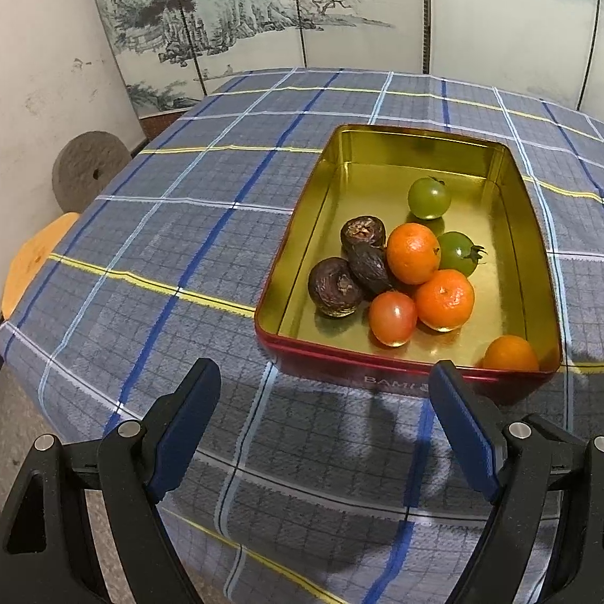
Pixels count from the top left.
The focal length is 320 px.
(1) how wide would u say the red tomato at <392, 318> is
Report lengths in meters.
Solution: ~0.031 m
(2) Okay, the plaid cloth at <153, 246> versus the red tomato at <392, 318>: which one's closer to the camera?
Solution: the red tomato
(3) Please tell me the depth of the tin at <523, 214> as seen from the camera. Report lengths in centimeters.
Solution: ~22.3 cm
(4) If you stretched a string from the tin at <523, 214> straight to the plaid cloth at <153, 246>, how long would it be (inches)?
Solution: ~13.2 in
